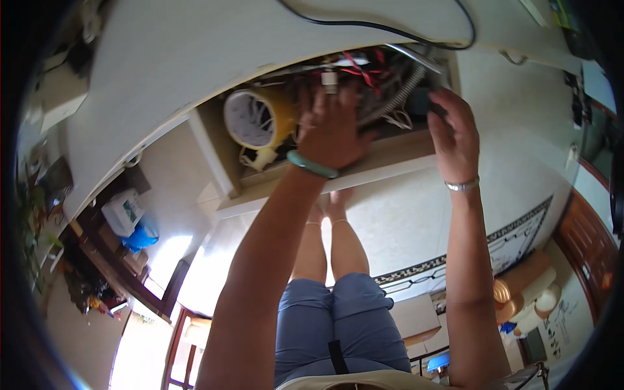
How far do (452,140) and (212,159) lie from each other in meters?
0.327

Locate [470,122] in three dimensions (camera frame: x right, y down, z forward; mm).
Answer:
(176, -78, 179)

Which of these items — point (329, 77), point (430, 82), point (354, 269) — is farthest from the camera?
point (354, 269)

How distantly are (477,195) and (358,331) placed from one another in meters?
0.376

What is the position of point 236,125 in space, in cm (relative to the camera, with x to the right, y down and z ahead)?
(-12.2, -9.0, 26.1)

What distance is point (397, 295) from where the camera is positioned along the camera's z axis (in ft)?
4.041

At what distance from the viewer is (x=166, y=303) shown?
0.735 metres

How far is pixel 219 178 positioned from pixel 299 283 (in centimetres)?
34.0

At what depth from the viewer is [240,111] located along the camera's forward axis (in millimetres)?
268

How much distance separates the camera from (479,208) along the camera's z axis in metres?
0.199

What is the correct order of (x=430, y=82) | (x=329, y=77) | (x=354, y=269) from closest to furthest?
(x=329, y=77)
(x=430, y=82)
(x=354, y=269)

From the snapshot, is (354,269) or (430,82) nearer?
(430,82)

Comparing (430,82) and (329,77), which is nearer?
(329,77)

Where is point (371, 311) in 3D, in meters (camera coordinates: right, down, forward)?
(0.125, 0.299, 0.412)

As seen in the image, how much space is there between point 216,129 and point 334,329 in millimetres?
509

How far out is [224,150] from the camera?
0.269m

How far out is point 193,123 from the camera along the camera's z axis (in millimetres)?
233

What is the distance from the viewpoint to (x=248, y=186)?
1.033ft

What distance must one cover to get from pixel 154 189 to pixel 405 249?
1.331 metres

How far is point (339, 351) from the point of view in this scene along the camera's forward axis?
0.282m

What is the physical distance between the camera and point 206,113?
9.20 inches

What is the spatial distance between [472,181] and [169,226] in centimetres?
132.3
